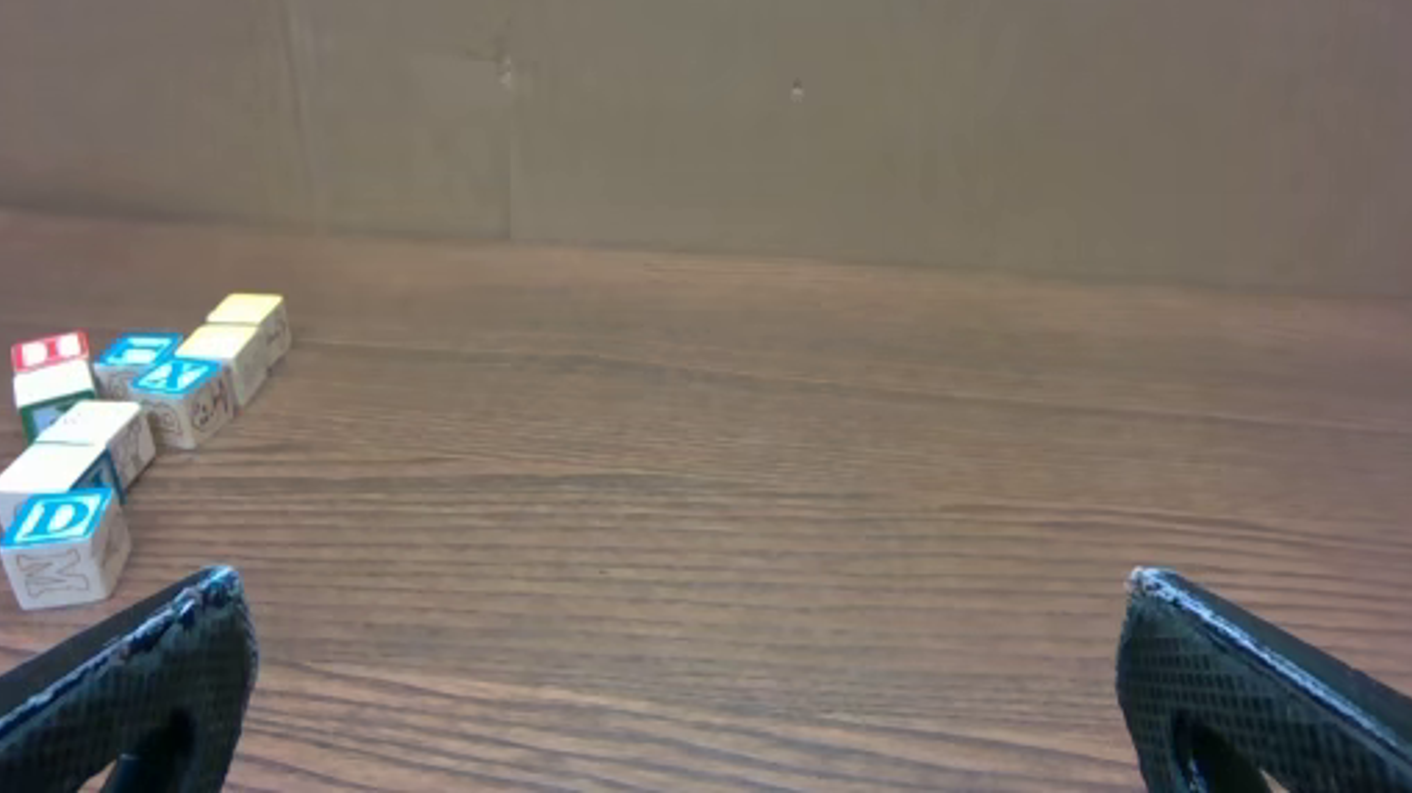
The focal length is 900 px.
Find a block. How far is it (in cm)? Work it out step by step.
Position in the image: (67, 542)
Opposite edges: (57, 495), (72, 602)
Size in the image = √((72 − 57)² + (602 − 495)²) = 108 px
Physical size ≈ 4.0 cm
Depth = focal length × physical size / size in the image = 900 × 4.0 / 108 = 33.3 cm
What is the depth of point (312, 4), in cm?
59.1
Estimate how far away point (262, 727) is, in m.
0.286
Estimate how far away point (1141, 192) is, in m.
0.589
